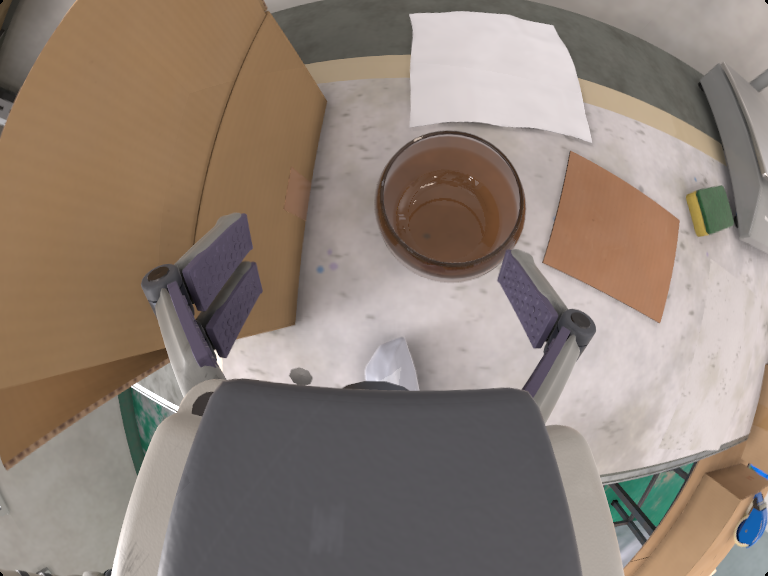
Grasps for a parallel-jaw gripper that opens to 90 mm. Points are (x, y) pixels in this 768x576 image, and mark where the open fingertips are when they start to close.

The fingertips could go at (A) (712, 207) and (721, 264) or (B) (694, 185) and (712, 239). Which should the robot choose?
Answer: B

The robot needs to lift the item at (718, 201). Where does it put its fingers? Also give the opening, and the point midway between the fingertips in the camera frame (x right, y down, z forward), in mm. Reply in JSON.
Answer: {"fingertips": [[698, 184], [714, 238]], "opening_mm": 86, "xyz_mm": [488, -116, 221]}

